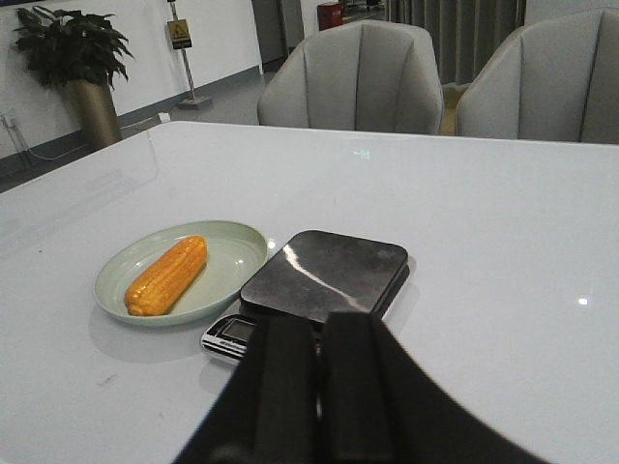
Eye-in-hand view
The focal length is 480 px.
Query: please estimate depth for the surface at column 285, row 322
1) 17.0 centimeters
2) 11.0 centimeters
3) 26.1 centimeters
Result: 2
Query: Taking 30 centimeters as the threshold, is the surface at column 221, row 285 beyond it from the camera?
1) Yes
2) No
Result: 1
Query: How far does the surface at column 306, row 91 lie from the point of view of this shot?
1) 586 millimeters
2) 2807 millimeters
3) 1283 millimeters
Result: 3
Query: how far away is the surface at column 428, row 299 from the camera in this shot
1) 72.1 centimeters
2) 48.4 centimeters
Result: 2
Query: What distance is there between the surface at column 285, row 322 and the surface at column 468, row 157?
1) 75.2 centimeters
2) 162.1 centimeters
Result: 1
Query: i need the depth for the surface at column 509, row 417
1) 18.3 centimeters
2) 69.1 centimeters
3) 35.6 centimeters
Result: 3
